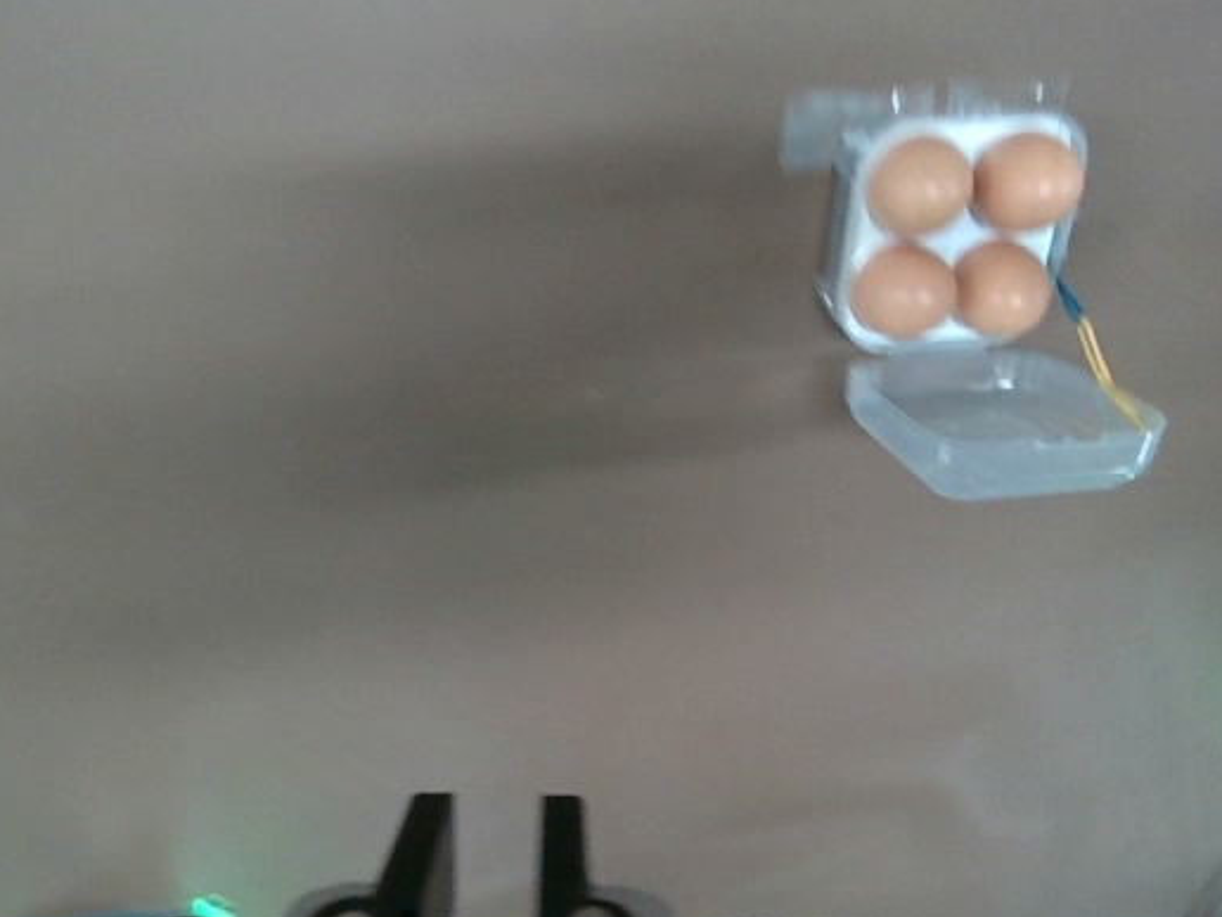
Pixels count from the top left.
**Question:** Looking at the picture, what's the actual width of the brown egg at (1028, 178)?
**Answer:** 0.043 m

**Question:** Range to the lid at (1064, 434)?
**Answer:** 0.359 m

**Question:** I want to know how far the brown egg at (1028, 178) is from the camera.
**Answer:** 0.377 m

